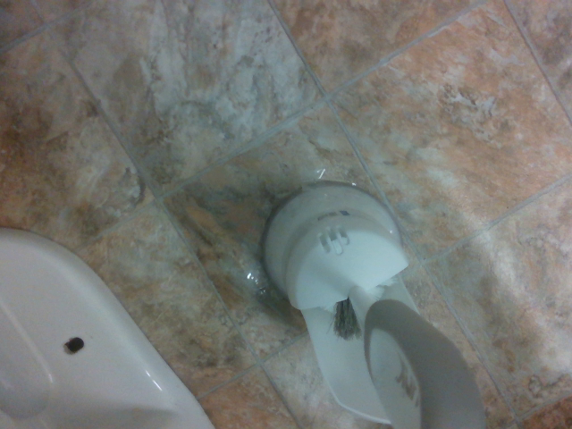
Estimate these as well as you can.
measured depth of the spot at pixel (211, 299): 556 millimeters
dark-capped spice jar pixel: no dark-capped spice jar in this image
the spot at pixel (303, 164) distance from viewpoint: 542 millimeters
